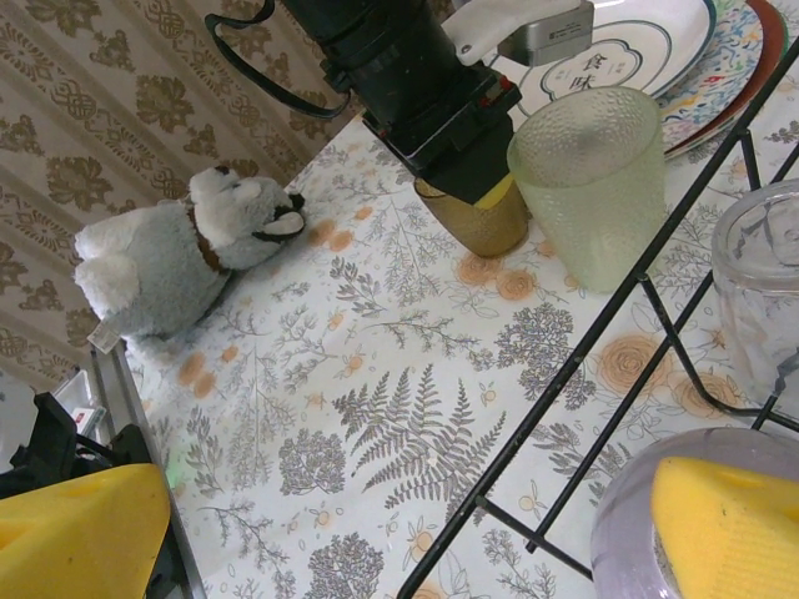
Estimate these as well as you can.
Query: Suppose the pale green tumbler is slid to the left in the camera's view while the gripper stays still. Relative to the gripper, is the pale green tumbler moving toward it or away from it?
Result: toward it
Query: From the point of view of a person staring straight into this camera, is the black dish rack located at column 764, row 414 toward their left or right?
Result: left
